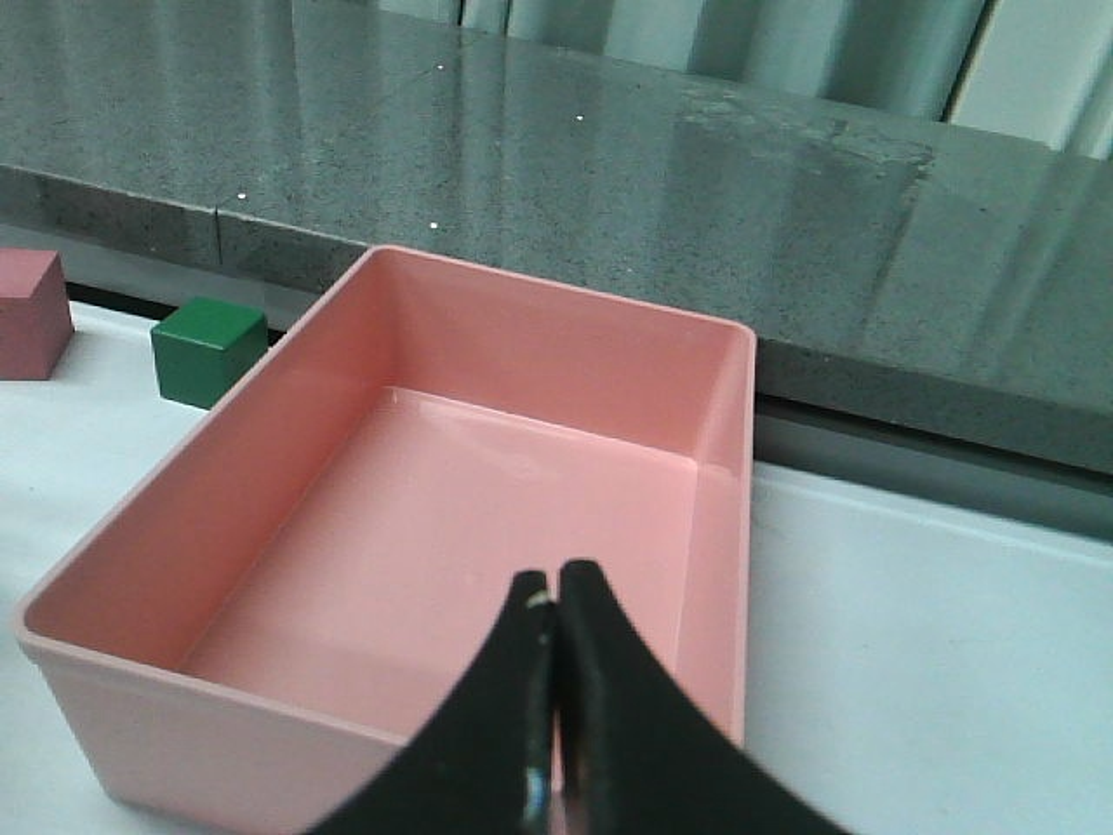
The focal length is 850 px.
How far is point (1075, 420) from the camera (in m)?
0.496
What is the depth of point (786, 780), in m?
0.378
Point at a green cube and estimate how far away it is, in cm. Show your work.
Location: (211, 340)
Edges: (160, 388), (243, 306)
Size in pixels = √((243 − 160)² + (388 − 306)²) = 117 px
True size ≈ 7.2 cm
Depth = focal length × true size / size in pixels = 850 × 7.2 / 117 = 52.3 cm
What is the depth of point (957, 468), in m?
0.538
